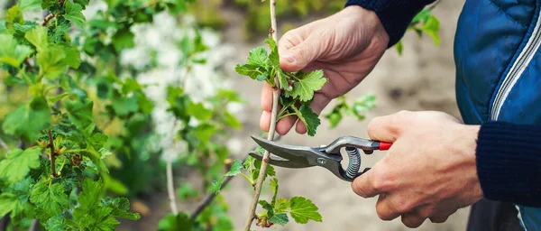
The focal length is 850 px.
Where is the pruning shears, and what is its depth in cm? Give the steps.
Position in the image: (322, 155)
Edges: (250, 153), (389, 148)
Size in the image = √((389 − 250)² + (153 − 148)²) = 139 px
True size ≈ 13.0 cm
Distance = focal length × true size / size in the image = 850 × 13.0 / 139 = 79.5 cm
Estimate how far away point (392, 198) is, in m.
0.76
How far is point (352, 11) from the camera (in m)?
0.90
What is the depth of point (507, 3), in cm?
79.1
